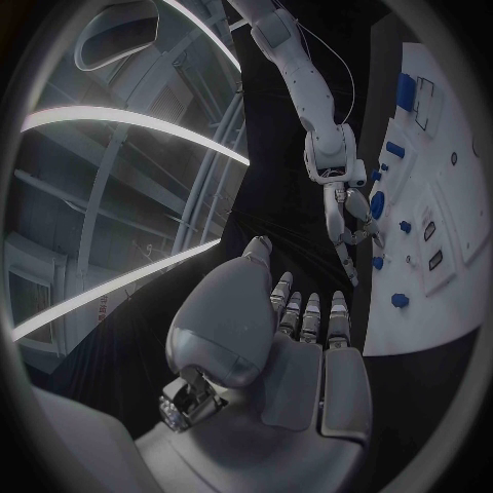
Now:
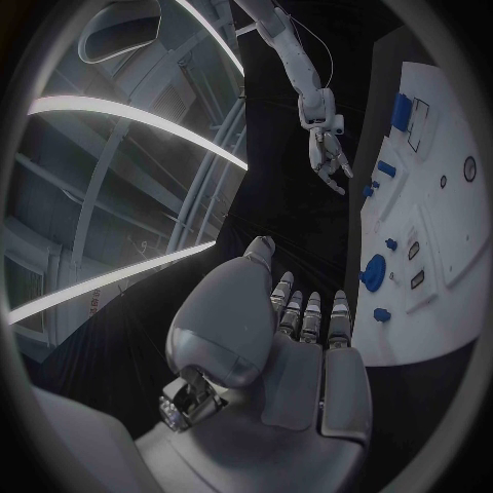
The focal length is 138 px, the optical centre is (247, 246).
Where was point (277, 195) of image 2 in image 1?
[281, 188]
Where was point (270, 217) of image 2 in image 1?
[275, 210]
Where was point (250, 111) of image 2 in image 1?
[248, 106]
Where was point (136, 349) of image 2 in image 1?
[145, 353]
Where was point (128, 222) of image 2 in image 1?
[132, 226]
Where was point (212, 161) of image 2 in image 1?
[212, 159]
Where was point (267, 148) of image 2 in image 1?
[268, 141]
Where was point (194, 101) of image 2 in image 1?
[192, 100]
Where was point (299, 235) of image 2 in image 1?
[305, 227]
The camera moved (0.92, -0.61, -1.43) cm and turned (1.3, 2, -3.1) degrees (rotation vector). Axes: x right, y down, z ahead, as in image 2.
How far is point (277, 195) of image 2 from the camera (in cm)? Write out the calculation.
Same point in image 1: (281, 188)
Lens distortion: too large to triangulate
Depth ~ 133.2 cm
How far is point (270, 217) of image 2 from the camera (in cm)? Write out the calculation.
Same point in image 1: (275, 210)
Lens distortion: too large to triangulate
Depth ~ 132.7 cm
